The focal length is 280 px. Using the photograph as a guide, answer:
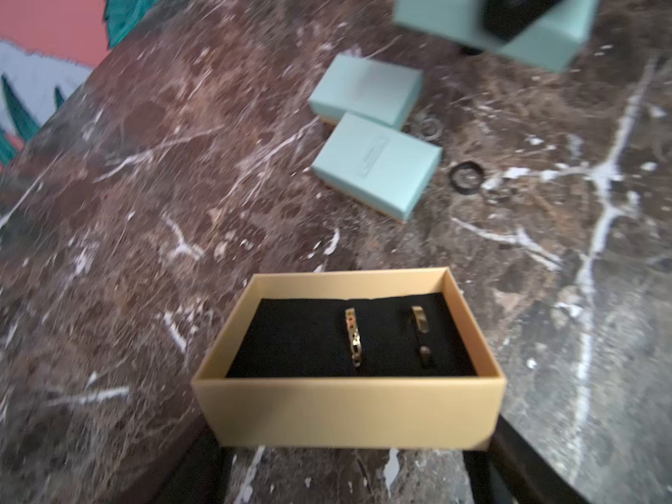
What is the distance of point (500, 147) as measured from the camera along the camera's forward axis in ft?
0.68

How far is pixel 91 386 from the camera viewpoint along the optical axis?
247 mm

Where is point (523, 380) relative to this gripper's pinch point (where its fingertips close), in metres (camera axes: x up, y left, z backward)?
(-0.022, -0.106, -0.066)

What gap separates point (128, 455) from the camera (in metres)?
0.22

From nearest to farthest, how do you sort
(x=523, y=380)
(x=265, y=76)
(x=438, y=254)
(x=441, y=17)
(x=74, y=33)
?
(x=441, y=17), (x=523, y=380), (x=438, y=254), (x=265, y=76), (x=74, y=33)

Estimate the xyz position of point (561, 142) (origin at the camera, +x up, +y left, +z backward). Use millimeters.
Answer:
(74, -163, -195)

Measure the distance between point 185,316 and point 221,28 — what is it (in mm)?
339

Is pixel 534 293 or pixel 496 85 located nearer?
pixel 534 293

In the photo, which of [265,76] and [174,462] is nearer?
[174,462]

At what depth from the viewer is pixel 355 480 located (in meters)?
0.17

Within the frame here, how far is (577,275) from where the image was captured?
17.0 cm

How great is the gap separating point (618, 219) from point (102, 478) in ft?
1.30

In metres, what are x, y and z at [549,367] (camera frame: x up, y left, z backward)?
(-0.062, -0.124, -0.161)

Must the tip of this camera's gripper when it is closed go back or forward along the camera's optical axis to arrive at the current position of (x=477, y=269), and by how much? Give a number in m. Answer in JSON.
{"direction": "forward", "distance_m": 0.091}

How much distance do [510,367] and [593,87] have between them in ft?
0.67

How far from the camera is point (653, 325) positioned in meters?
0.15

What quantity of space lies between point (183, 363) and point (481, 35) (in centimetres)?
27.4

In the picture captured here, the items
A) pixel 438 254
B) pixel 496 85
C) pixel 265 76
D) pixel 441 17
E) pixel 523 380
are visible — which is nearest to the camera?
pixel 441 17

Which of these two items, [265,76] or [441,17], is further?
[265,76]

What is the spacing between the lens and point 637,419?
0.14 meters

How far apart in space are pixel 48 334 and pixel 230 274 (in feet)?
0.64

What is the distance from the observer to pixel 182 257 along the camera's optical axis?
26.2 cm

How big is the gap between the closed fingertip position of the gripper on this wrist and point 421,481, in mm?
110

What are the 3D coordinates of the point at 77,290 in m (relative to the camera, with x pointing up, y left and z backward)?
(-0.034, 0.251, -0.286)

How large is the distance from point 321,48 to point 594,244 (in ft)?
0.96

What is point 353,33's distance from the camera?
0.29 m

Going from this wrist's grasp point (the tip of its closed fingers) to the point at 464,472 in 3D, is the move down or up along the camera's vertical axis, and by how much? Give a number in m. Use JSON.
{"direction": "down", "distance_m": 0.067}
